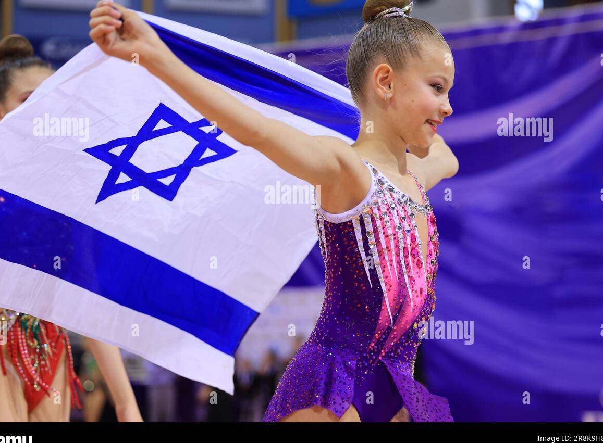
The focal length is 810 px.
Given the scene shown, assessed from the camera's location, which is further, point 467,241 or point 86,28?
point 86,28

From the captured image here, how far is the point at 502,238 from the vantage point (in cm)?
468

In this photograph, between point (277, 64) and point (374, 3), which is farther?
point (277, 64)

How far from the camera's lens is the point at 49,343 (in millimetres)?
2755

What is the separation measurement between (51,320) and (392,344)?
1157 mm

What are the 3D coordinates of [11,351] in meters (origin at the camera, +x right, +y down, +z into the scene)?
(-0.96, 0.43, 2.65)

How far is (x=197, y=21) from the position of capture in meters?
8.44

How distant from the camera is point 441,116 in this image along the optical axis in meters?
1.95

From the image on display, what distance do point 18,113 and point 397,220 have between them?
1.25m

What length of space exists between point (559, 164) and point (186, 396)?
9.77 ft

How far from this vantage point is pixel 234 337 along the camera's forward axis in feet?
8.50

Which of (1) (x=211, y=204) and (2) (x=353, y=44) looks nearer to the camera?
(2) (x=353, y=44)

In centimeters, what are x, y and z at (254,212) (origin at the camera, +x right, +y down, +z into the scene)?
(-16, -3, 267)

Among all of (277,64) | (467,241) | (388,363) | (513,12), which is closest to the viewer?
(388,363)

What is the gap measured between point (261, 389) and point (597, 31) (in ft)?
9.94

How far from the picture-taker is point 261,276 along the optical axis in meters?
2.66

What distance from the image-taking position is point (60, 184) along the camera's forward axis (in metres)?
2.49

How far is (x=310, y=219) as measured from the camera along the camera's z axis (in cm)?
276

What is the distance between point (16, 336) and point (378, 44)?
1.56 metres

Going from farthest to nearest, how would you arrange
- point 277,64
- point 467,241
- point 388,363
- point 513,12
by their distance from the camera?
1. point 513,12
2. point 467,241
3. point 277,64
4. point 388,363

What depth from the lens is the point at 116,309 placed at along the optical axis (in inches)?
98.4
